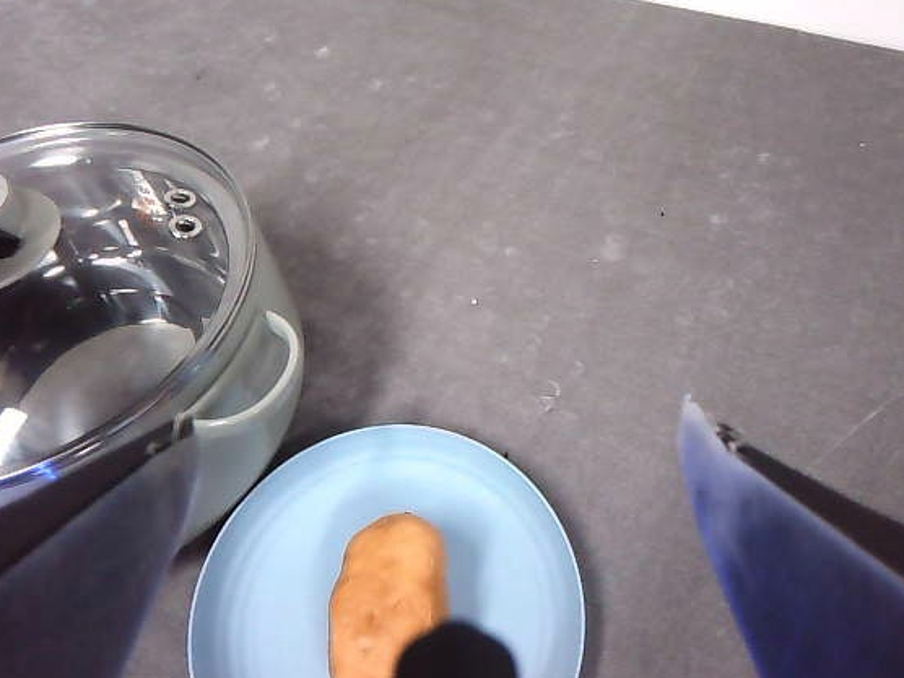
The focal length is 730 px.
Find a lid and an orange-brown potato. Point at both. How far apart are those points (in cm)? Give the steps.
Lid: pixel (34, 368), depth ≈ 47.7 cm
Orange-brown potato: pixel (389, 597), depth ≈ 34.2 cm
Gap across the image ≈ 25.7 cm
Depth gap = 47.7 − 34.2 = 13.5 cm
Total distance = √(gap across the image² + depth gap²) = √(25.7² + 13.5²) = 29.0 cm
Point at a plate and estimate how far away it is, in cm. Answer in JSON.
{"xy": [259, 633], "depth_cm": 38.4}
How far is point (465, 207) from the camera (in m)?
0.577
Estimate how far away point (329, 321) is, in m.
0.515
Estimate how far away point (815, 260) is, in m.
0.523
